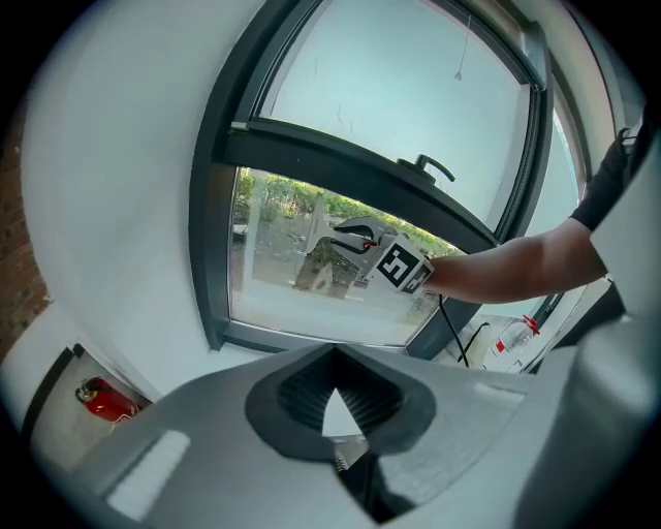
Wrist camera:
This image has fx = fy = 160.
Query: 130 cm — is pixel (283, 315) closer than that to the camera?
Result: yes
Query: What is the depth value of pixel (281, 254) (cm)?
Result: About 48.0 cm from the camera.
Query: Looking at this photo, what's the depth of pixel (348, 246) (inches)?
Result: Approximately 12.9 in.
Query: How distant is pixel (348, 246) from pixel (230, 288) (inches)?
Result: Around 18.0 in.
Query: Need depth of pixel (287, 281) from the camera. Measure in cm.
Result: Depth: 52.7 cm.
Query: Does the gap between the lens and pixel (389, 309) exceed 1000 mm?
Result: no
